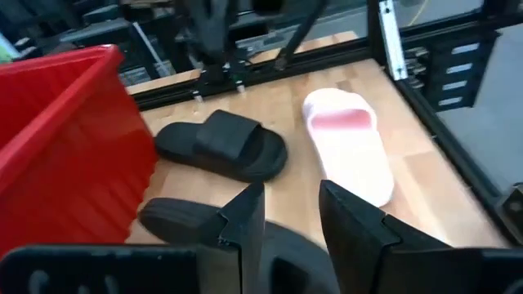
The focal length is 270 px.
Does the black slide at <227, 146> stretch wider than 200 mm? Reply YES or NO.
NO
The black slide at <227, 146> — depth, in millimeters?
That's 398 mm.
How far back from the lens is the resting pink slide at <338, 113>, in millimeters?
I'd say 404 mm.
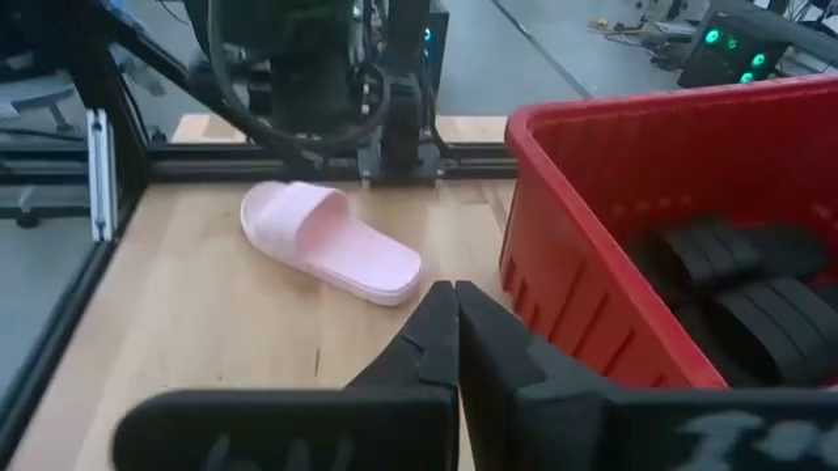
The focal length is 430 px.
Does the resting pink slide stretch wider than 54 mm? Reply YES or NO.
YES
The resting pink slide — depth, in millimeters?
That's 470 mm.
